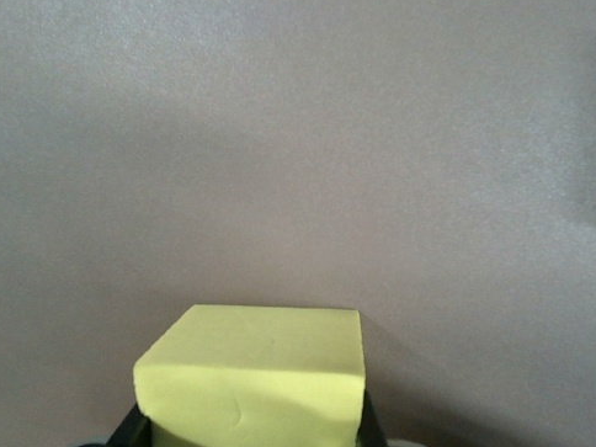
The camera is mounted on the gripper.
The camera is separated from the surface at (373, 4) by 16.8 cm.
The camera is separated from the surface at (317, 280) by 18.0 cm.
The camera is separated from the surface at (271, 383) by 12.3 cm.
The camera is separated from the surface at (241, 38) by 17.2 cm.
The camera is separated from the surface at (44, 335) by 19.1 cm.
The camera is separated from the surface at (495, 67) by 16.7 cm.
